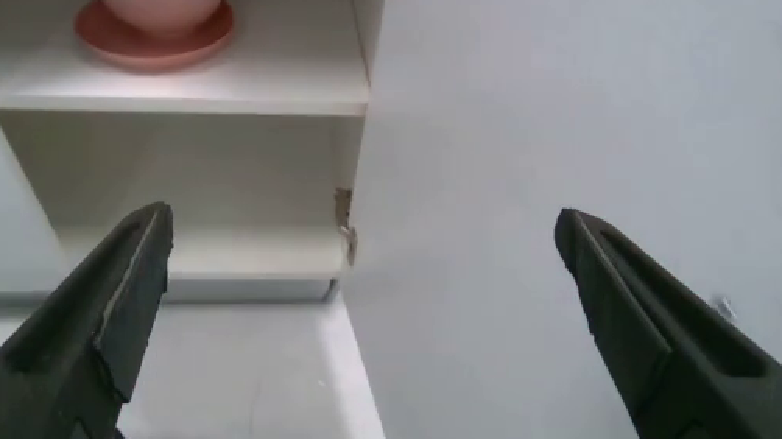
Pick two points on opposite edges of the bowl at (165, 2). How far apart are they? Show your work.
True size ≈ 11.2 cm
Endpoints: (107, 5), (219, 1)
Size in the image = √((219 − 107)² + (5 − 1)²) = 112 px
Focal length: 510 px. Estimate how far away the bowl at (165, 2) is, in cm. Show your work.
Distance from the camera = focal length × true size / size in the image = 510 × 11.2 / 112 = 51.0 cm
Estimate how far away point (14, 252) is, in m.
0.623
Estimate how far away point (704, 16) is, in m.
0.173
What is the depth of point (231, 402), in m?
0.722
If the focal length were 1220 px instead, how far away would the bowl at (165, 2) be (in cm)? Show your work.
Distance from the camera = focal length × true size / size in the image = 1220 × 11.2 / 112 = 122.0 cm
